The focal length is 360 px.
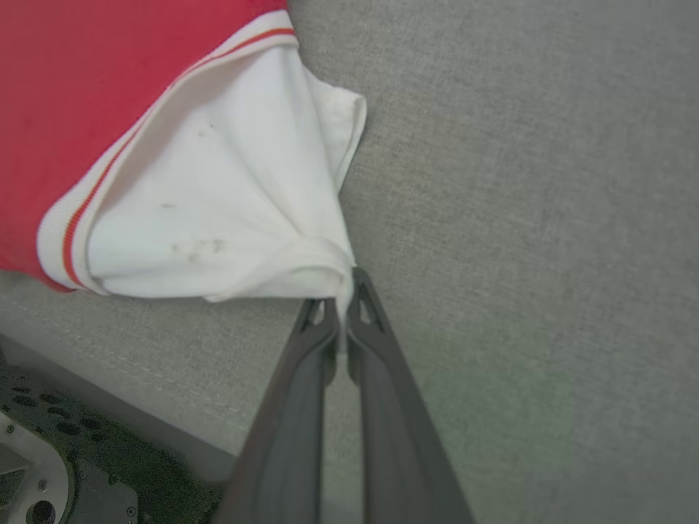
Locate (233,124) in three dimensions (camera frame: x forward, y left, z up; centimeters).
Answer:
(13.4, 4.5, 5.3)

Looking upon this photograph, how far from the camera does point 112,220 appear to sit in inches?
5.06

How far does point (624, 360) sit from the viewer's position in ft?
0.46

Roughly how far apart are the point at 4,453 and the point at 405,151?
44.9 cm

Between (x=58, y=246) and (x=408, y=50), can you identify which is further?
(x=408, y=50)

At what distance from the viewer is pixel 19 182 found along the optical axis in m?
0.14

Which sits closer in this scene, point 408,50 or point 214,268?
point 214,268

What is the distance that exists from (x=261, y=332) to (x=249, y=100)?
9.1 centimetres

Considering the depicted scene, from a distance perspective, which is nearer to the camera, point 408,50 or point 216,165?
point 216,165

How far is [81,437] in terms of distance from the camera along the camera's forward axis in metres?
0.36

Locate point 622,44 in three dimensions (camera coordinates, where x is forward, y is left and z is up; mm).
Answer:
(168, -131, 104)

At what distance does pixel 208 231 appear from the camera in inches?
4.88

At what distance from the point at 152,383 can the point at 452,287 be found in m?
0.13

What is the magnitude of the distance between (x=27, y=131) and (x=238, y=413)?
0.15 metres

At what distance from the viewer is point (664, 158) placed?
6.07 inches

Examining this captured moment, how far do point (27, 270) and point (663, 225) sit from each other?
266mm

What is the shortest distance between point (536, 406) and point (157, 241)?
153 mm

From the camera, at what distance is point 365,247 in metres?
0.15

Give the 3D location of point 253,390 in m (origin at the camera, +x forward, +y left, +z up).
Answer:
(0.140, 0.038, -0.050)

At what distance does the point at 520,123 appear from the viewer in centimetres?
15.7

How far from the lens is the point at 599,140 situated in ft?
0.51
